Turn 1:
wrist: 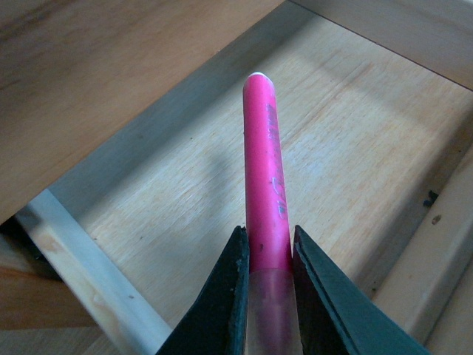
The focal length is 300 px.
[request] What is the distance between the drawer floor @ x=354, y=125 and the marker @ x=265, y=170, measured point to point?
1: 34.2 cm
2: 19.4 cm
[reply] 2
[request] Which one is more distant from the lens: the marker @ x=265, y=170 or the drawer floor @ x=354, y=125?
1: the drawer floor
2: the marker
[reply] 1
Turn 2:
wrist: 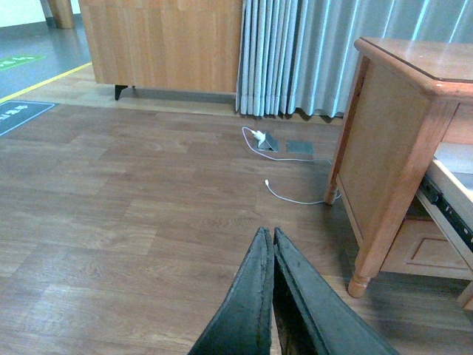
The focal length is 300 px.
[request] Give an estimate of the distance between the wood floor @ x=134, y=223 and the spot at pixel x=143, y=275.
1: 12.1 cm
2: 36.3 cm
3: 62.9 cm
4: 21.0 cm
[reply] 4
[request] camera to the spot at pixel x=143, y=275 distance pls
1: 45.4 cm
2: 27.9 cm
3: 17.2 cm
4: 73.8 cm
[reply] 4
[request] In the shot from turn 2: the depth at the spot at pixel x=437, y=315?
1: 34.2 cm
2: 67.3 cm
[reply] 2
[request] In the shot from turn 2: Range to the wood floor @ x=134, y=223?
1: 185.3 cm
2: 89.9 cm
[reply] 2
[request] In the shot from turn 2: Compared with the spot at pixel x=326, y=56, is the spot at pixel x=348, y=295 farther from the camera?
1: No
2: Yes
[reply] 1
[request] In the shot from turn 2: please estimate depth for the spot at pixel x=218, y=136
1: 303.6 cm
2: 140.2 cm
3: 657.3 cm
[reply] 2
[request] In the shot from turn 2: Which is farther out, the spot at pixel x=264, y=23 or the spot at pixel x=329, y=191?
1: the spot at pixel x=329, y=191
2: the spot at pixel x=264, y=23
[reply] 2
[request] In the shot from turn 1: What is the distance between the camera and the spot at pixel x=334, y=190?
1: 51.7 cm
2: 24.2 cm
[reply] 2
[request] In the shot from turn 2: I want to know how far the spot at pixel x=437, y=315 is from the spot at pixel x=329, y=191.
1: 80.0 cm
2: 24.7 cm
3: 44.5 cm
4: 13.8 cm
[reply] 3
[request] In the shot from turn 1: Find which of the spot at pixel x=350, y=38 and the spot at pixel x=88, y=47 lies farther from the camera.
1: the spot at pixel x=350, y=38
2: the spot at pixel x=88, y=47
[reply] 1
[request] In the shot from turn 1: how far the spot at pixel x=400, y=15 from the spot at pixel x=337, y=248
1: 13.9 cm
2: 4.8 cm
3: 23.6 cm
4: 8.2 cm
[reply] 3
